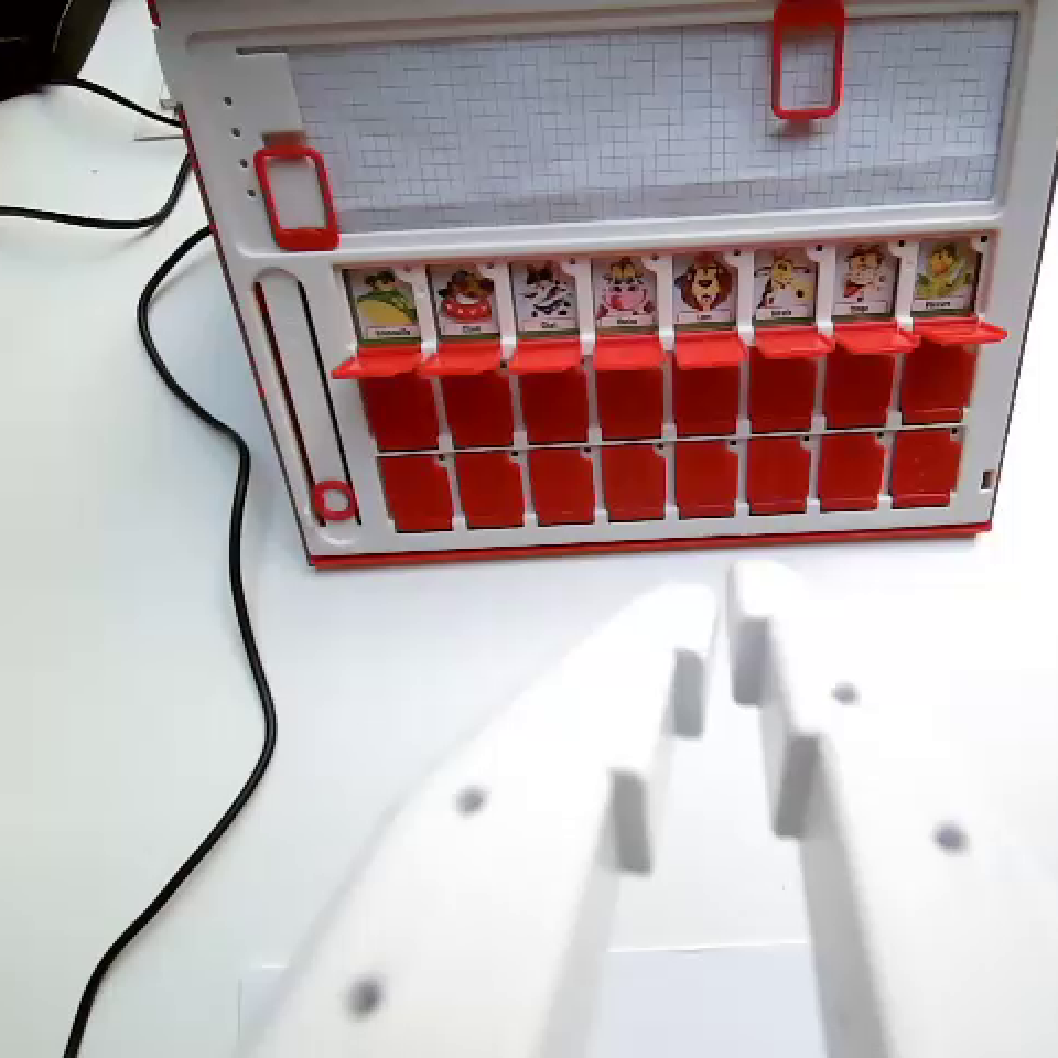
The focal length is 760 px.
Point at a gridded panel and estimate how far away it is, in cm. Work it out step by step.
Position in the image: (655, 113)
Edge pixels: (311, 140), (1005, 105)
Apparent span = √((1005 - 311)² + (140 - 105)²) = 695 px
Real span ≈ 24.2 cm
Distance = focal length · real span / apparent span = 760 · 24.2 / 695 = 26.5 cm
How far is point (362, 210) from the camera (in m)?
0.277
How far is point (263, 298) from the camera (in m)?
0.290
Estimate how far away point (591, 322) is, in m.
0.299
